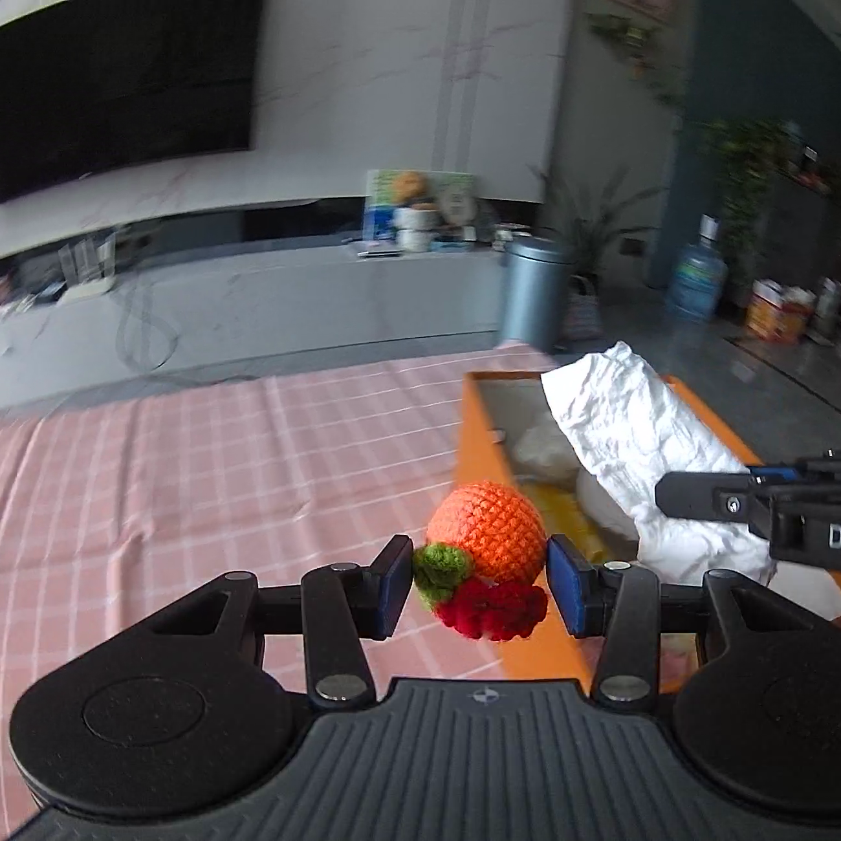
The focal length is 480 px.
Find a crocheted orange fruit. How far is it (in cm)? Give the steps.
Pixel: (488, 530)
Edges: (442, 500), (545, 560)
Size in pixels = sqrt((545 - 442)**2 + (560 - 500)**2) = 119 px
Actual size ~ 3.8 cm
Depth = focal length * actual size / size in pixels = 480 * 3.8 / 119 = 15.3 cm
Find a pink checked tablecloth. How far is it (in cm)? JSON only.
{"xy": [179, 466], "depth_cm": 42.4}
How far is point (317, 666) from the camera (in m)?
0.07
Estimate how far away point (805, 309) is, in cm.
239.5
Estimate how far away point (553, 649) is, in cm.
21.8
